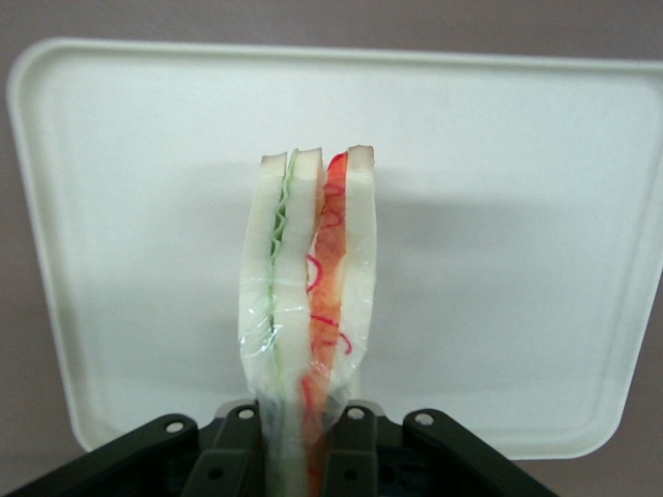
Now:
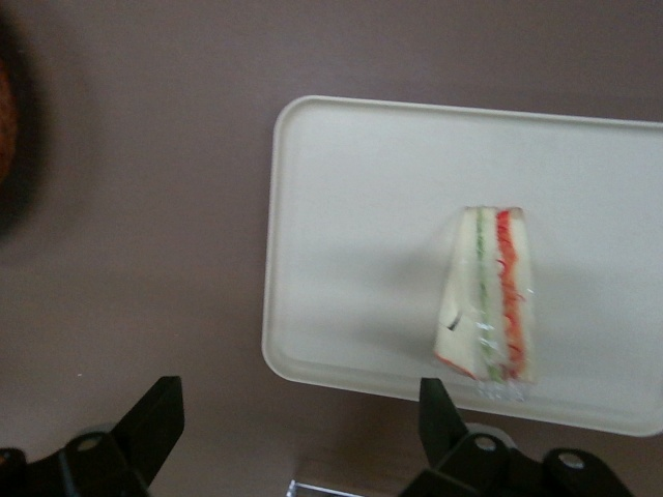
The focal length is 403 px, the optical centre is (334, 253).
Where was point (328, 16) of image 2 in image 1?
out of view
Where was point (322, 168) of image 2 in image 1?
[113, 160]
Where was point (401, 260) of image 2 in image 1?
hidden
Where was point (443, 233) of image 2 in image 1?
hidden
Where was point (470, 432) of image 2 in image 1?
on the gripper
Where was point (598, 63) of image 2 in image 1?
out of view
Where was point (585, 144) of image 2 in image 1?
[490, 97]
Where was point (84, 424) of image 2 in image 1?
out of view
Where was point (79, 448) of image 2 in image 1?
on the gripper
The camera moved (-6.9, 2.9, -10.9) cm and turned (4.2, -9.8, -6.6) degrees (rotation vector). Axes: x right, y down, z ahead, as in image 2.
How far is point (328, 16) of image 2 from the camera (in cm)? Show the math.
In image 1: out of view, so can't triangulate
Estimated depth ≈ 33.2 cm
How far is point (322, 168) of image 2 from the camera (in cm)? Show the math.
In image 1: (113, 160)
Lens distortion: small
With the camera's turn undone = (113, 160) rotated by (-4.2, 9.8, 6.6) degrees = (207, 177)
Disparity in x = 207 - 322 = -115 px
Pixels from centre = 207 - 334 = -127 px
Depth = (focal length · move right - pixels from centre · move ahead) / disparity = (403 · (-6.9) - (-127) · (-10.9)) / (-115) = (-2780.7 - 1384.3) / (-115) = -4165 / (-115) = 36.2 cm
